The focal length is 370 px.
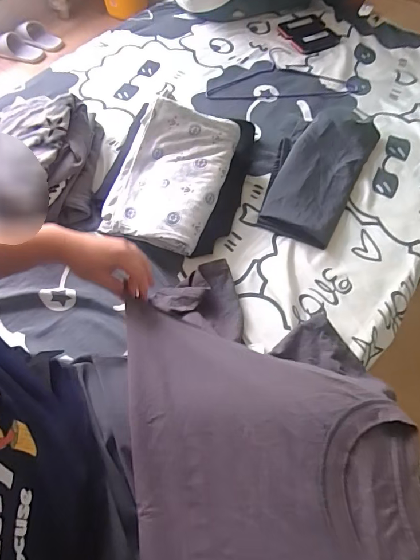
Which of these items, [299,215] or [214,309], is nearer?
[214,309]

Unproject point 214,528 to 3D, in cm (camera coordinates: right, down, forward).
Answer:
(0.3, 23.0, 36.7)

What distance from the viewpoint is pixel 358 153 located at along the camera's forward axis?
2.587ft

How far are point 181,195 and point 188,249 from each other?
0.344 ft

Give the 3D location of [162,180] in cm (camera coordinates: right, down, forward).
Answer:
(-9.1, -18.9, 68.8)

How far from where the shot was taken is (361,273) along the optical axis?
685 millimetres

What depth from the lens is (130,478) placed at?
0.380 m

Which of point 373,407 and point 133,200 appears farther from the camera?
point 133,200

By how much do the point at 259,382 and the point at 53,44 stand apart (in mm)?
1904

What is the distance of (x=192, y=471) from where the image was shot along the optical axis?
1.268 ft

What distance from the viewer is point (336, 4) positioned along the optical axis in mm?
1083

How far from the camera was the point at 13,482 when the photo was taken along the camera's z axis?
0.270 meters

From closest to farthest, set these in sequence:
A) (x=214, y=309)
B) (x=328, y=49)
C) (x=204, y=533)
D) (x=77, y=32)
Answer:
(x=204, y=533) → (x=214, y=309) → (x=328, y=49) → (x=77, y=32)

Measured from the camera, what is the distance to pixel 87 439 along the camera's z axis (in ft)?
1.239

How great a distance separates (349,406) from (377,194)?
0.498 meters

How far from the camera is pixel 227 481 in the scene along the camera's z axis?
0.386 meters

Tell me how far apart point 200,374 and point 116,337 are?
23.1cm

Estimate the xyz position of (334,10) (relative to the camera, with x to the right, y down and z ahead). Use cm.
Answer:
(37.1, -81.2, 110.0)

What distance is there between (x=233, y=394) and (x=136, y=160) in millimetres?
500

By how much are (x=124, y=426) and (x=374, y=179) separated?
2.227 feet

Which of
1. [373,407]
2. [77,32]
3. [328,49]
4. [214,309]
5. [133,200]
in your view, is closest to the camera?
[373,407]

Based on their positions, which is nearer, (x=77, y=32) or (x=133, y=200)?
(x=133, y=200)

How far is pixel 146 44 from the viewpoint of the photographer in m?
1.001
